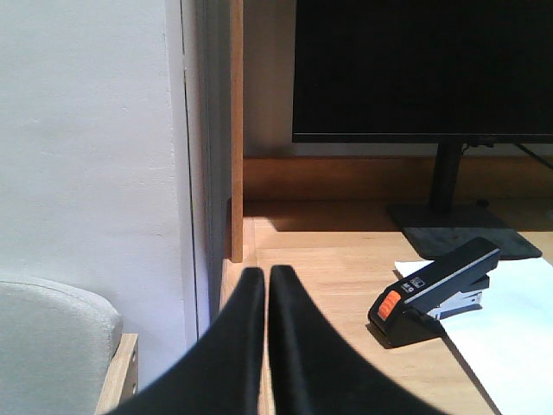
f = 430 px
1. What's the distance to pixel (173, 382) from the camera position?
0.065m
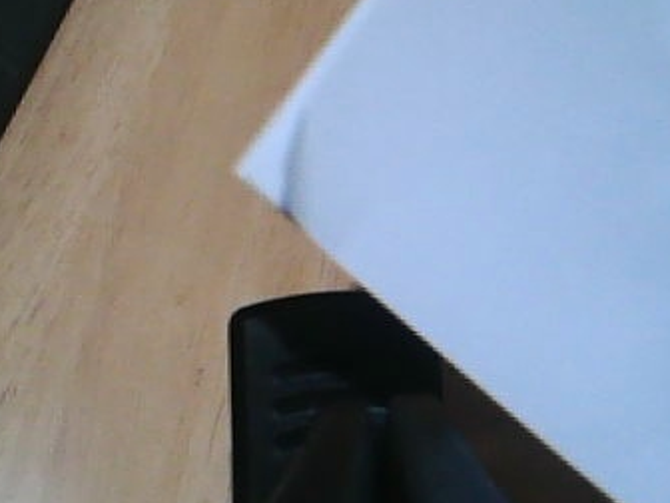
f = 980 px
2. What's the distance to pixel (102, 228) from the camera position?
0.252m
